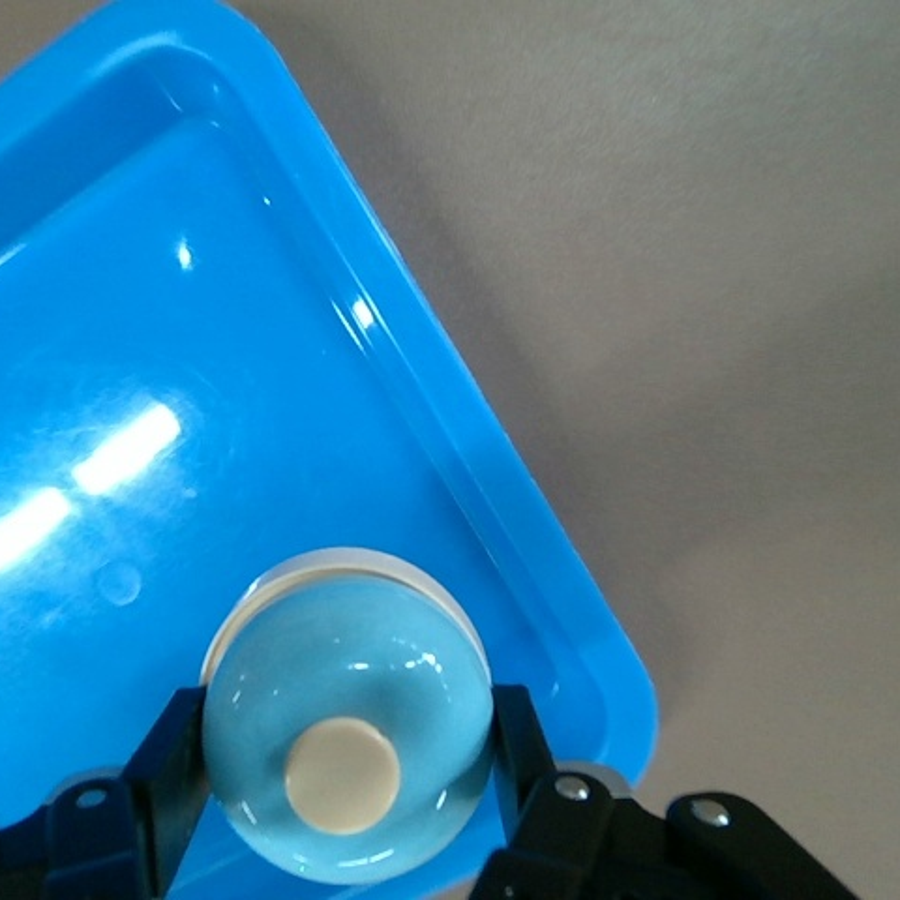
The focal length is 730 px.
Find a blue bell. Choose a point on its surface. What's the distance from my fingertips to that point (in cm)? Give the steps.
Where the fingertips would meet: pixel (350, 717), depth ≈ 16.4 cm
Blue bell: pixel (344, 749), depth ≈ 11.6 cm
Forward = object depth - fingertip depth = 11.6 - 16.4 = -4.8 cm
Right of the fingertips ≈ 0.2 cm
Down from the fingertips ≈ -1.2 cm
Distance = sqrt(forward^2 + right^2 + down^2) = sqrt((-4.8)^2 + 0.2^2 + (-1.2)^2) = 5.0 cm
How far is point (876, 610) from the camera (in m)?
0.23
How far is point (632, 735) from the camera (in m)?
0.21
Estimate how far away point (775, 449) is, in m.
0.22
